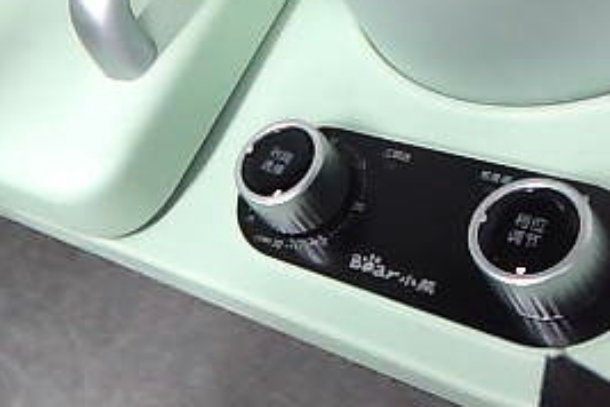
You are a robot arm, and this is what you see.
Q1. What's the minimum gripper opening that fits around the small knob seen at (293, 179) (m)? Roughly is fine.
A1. 0.04 metres wide.

